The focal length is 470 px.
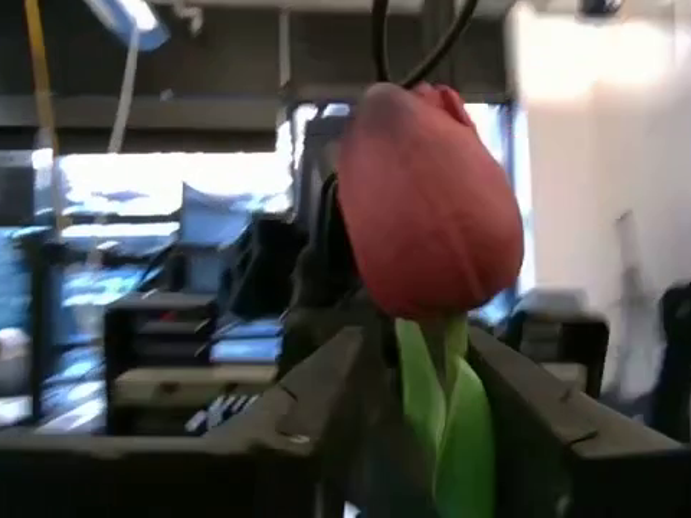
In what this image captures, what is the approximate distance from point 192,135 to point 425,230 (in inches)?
142.98

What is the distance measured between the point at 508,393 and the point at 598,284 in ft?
11.337

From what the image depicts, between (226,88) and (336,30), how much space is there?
0.911 metres

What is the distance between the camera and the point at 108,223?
11.105 ft

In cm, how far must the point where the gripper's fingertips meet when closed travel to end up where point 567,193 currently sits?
337.1

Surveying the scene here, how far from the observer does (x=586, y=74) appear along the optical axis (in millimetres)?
3078

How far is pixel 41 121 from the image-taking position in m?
3.277

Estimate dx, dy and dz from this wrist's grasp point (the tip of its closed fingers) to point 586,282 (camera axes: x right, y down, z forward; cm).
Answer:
(163.0, 14.2, 297.9)

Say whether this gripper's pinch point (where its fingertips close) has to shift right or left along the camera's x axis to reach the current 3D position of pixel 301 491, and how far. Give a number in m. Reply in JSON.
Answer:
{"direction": "left", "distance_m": 0.021}

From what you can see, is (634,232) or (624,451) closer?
(624,451)

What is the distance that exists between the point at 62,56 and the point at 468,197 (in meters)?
4.037

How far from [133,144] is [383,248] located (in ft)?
12.266

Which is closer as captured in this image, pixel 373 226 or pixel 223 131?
pixel 373 226

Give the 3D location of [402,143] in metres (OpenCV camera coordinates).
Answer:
(0.013, -0.025, 0.102)

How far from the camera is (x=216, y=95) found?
135.31 inches

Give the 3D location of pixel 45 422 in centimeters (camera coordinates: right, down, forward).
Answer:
(-62.1, 33.9, 99.1)

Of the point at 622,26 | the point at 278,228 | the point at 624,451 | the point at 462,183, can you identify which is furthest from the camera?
the point at 622,26

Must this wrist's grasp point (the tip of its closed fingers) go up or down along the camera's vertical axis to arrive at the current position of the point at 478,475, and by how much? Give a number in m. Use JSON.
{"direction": "down", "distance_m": 0.021}

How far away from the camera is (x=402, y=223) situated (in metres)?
0.099

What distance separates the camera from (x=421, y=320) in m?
0.102

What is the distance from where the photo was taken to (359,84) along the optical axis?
3.462 metres

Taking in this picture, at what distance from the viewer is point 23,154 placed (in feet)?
10.629

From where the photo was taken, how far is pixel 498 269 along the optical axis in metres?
0.096

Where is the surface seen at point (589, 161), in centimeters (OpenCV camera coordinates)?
(165.9, -66.0, 308.0)

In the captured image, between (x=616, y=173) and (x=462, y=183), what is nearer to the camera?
(x=462, y=183)

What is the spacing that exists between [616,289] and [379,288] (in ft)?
11.501

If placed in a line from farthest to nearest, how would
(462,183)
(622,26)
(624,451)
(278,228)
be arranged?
(622,26), (278,228), (462,183), (624,451)
